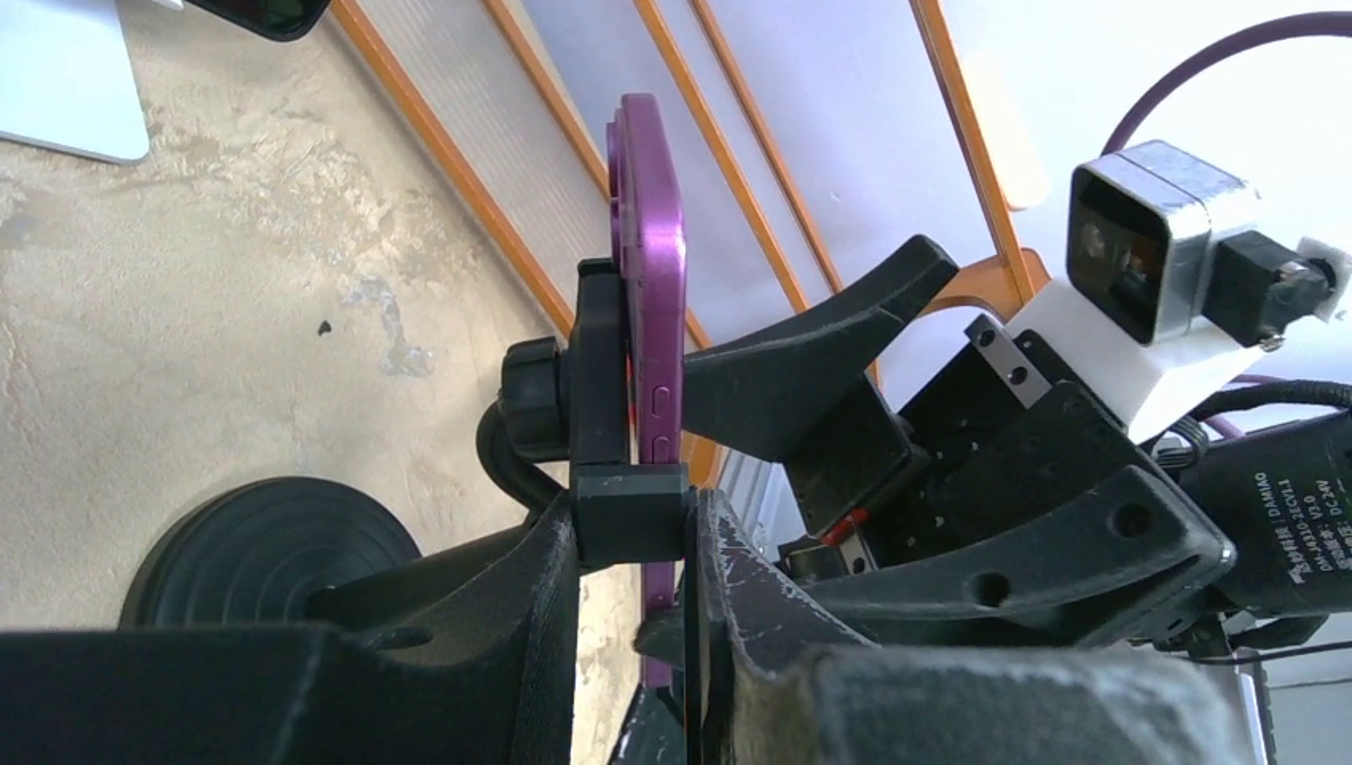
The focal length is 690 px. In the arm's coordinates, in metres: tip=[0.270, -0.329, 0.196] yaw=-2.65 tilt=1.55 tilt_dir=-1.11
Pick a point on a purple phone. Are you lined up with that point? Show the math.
Purple phone: pixel (644, 222)
Spot straight below the gripper: (197, 663)
Gap right in the picture ≈ -0.054 m (measured in the arm's xy plane; from this camera angle, the point appears right of the landing spot)
Gap up in the picture ≈ 0.011 m
Picture right, in the arm's axes = (cos(yaw), sin(yaw)) = (cos(-2.65), sin(-2.65)) = (-0.882, -0.472)
Picture up, in the arm's axes = (-sin(yaw), cos(yaw)) = (0.472, -0.882)
Move = gap right × picture right + gap up × picture up = -0.054 × (-0.882, -0.472) + 0.011 × (0.472, -0.882) = (0.053, 0.016) m
Target = tip + move = (0.270, -0.329) + (0.053, 0.016) = (0.323, -0.313) m
Distance to move = √(0.053² + 0.016²) = 0.055 m
Lined up (within 0.02 m)? 0.055 ≥ 0.02, so no
